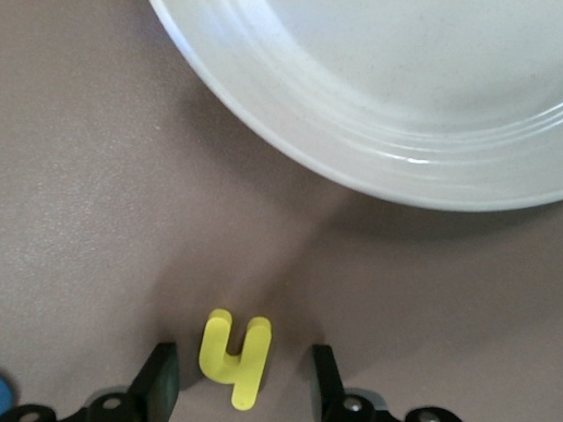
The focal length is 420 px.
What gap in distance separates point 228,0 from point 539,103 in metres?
0.103

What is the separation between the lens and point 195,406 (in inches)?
6.16

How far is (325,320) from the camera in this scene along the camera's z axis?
0.153 m

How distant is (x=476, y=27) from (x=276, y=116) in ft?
0.233

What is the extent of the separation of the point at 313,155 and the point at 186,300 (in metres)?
0.071

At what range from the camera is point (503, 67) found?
135 mm

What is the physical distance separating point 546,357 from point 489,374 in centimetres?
2.2

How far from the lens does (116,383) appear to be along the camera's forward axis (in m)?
0.154

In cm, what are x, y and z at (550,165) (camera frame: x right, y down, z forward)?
(8.2, -1.4, 12.9)

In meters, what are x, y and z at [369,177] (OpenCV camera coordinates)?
(0.025, -0.010, 0.120)

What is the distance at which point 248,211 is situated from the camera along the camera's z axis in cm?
14.5

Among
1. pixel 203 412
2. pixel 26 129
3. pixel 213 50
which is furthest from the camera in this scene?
pixel 203 412

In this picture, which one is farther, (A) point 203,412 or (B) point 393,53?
(A) point 203,412

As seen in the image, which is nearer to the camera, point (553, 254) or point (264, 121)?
point (264, 121)

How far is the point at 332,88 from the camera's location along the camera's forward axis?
0.434 ft

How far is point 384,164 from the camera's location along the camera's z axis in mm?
127

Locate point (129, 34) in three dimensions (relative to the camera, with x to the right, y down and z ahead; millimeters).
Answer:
(-48, -56, 133)

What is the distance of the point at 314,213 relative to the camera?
0.146 metres

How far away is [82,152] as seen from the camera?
0.456ft

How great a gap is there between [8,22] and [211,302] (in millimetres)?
112

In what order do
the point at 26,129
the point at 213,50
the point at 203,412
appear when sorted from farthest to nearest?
the point at 203,412 → the point at 26,129 → the point at 213,50

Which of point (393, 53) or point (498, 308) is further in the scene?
point (498, 308)

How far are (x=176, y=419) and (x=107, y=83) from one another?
12.3 centimetres
